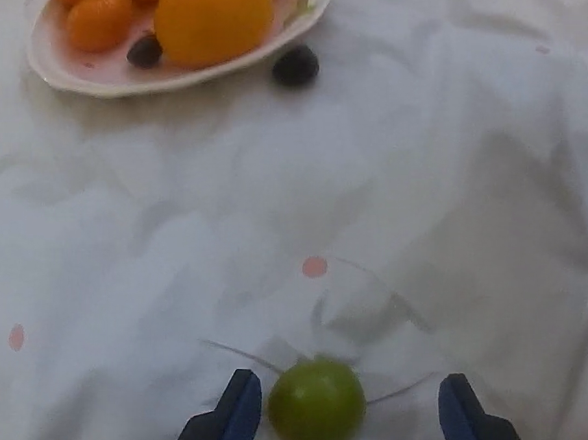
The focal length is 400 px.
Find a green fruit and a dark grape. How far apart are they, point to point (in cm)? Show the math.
Green fruit: at (317, 405), depth: about 12.0 cm
Dark grape: at (145, 50), depth: about 17.2 cm
Gap in the image plane: about 19.4 cm
Depth gap = 17.2 - 12.0 = 5.2 cm
Distance = sqrt(gap in the image plane^2 + depth gap^2) = sqrt(19.4^2 + 5.2^2) = 20.1 cm
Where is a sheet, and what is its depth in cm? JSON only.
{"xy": [476, 155], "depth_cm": 17.4}
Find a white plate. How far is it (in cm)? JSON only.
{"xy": [87, 81], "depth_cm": 15.3}
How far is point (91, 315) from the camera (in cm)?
13.4
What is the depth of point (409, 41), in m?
0.207
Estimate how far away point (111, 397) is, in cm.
12.1
